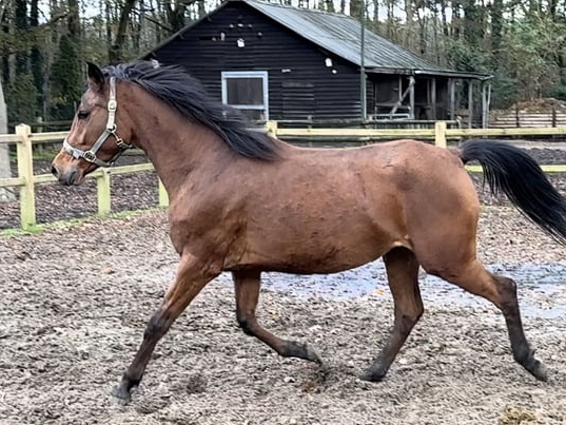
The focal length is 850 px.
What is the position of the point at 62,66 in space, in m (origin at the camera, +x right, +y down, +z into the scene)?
(-6.72, -4.43, 26.02)

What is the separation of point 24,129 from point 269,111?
47.8ft

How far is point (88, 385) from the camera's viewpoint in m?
4.41

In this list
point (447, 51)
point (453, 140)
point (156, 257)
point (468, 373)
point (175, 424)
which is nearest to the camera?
point (175, 424)

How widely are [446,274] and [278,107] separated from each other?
2041cm

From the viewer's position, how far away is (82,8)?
26.7 meters

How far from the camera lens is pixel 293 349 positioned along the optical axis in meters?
4.55

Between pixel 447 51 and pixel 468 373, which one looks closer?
pixel 468 373

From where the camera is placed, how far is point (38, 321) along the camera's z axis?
5.77 m

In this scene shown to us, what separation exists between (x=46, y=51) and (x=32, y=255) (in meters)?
19.0

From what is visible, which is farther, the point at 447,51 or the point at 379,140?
the point at 447,51

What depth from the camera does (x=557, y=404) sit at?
402 cm

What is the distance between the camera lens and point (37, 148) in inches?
894

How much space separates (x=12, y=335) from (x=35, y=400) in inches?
52.8

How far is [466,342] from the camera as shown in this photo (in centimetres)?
529

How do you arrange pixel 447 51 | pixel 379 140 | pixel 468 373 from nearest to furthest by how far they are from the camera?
1. pixel 468 373
2. pixel 379 140
3. pixel 447 51

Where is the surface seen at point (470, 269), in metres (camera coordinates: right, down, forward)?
(0.95, 0.29, 4.28)

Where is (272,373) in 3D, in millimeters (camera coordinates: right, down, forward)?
(-58, 893, 4660)

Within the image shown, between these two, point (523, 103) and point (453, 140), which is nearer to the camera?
point (453, 140)

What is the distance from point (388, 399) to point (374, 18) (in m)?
31.6

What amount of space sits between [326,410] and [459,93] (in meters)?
29.8

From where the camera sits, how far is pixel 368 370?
456 cm

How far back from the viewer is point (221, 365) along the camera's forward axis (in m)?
4.80
